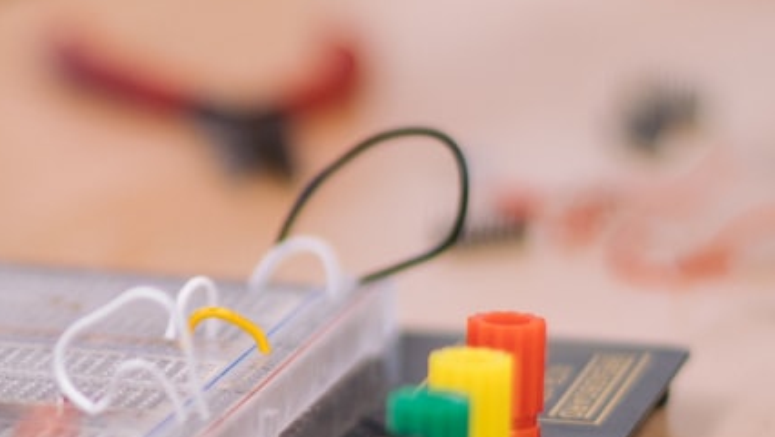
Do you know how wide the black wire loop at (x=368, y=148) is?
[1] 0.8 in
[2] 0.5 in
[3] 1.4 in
[3]
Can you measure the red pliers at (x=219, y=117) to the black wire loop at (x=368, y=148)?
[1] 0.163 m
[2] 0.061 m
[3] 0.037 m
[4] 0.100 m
[1]
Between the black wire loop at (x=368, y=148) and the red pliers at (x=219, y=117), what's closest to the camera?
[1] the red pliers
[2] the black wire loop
[2]
